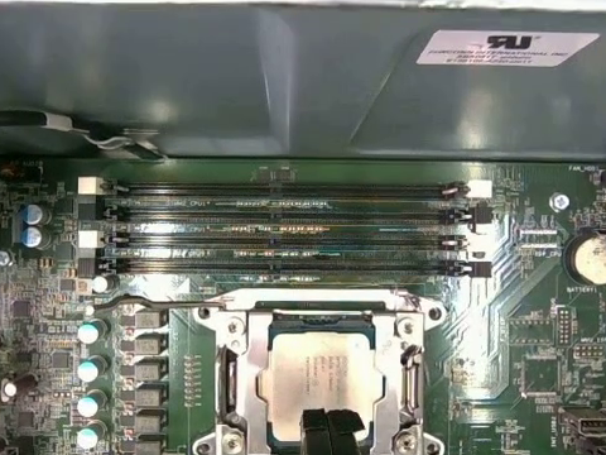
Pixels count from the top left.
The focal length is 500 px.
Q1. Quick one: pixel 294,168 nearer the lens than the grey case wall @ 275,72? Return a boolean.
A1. False

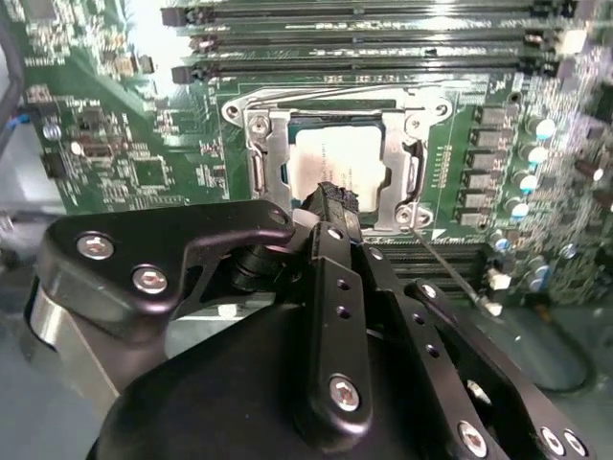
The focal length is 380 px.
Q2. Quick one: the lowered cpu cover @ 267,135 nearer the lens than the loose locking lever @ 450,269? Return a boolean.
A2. True

